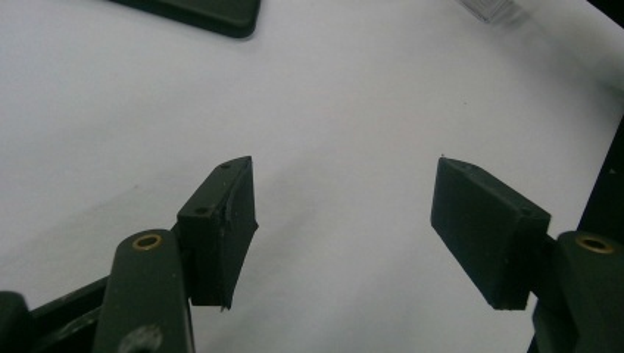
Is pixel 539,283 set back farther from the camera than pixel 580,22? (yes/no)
no
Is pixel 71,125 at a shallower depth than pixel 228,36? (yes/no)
yes
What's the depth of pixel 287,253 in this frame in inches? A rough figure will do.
6
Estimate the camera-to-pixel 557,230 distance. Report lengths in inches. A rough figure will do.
8
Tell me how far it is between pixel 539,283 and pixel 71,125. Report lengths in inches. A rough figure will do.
7
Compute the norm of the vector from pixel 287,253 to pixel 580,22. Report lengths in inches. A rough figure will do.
19
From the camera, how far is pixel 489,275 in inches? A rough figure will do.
3
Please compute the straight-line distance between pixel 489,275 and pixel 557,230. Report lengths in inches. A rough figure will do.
7
